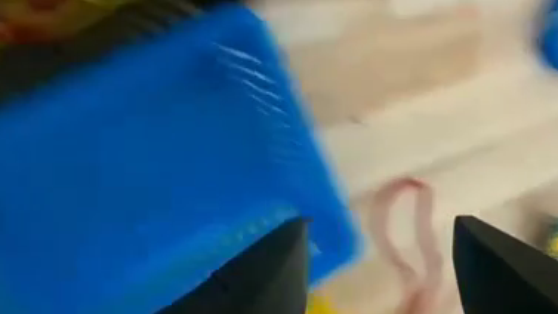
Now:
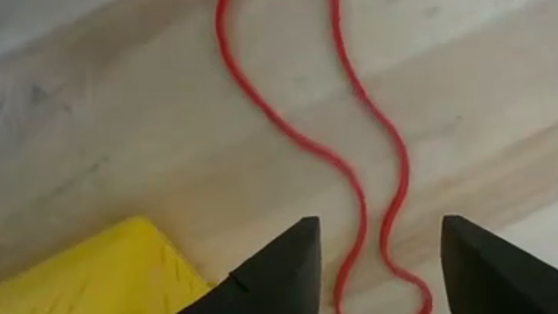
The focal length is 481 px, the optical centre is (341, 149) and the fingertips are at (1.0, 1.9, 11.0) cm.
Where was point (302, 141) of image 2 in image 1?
[396, 261]
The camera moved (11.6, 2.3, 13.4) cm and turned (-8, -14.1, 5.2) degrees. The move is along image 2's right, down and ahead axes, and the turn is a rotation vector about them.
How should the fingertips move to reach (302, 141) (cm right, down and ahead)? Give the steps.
In image 1: (396, 261)
Lens distortion: small
Corrected for the turn = (396, 261) rotated by (8, 14.1, -5.2) degrees = (527, 185)
Shift in x = 527 - 302 = 225 px
Pixels from centre = 527 - 341 = 186 px
Depth = (focal length * move right - pixels from centre * move ahead) / shift = (481 * 11.6 - 186 * 13.4) / 225 = (5579.6 - 2492.4) / 225 = 3087.2 / 225 = 13.7 cm
Right of the camera = (x - centre x) * depth / focal length = (302 - 341) * 13.7 / 481 = -1.1 cm
Down from the camera = (y - centre y) * depth / focal length = (141 - 149) * 13.7 / 481 = -0.2 cm
From the fingertips = (right, down, depth) - fingertips = (-1.1, -0.2, 13.7) - (1.0, 1.9, 11.0) = (-2.1, -2.1, 2.7) cm
Between the fingers? no
